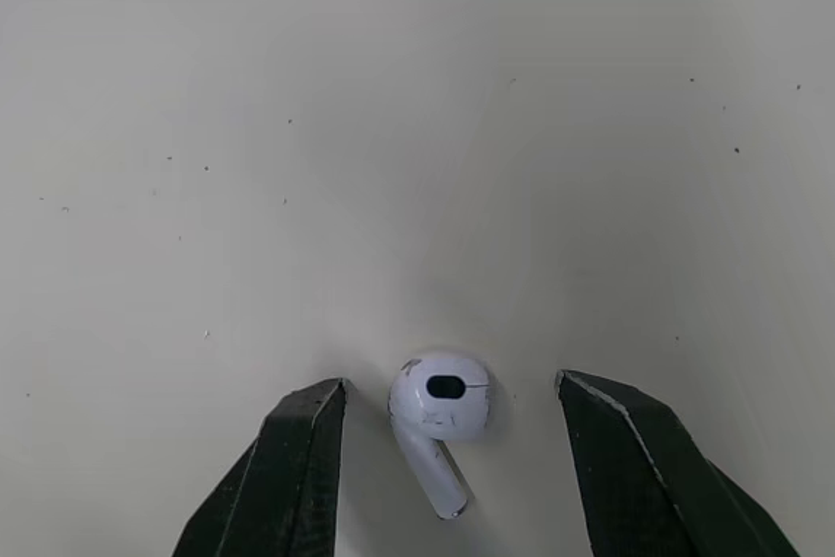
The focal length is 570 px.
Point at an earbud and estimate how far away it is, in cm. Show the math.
Pixel: (439, 397)
Edges: (420, 483), (451, 354)
Span in the image = √((451 - 420)² + (483 - 354)²) = 133 px
Physical span ≈ 2.4 cm
Depth = focal length · physical span / span in the image = 570 · 2.4 / 133 = 10.3 cm
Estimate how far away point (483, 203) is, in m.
0.101
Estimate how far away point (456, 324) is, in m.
0.103
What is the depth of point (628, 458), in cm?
7.4
